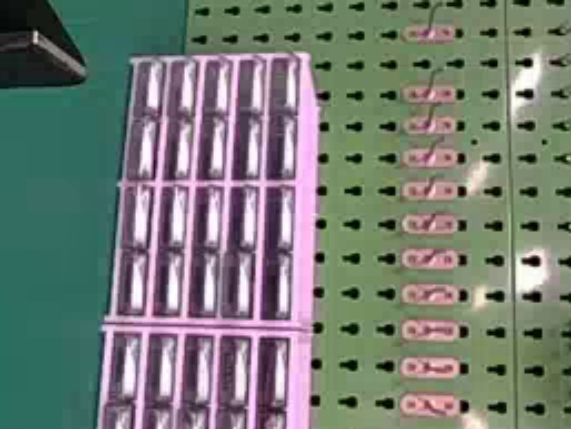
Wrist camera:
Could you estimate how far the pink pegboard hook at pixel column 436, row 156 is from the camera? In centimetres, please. Somewhere near 69.0 centimetres.
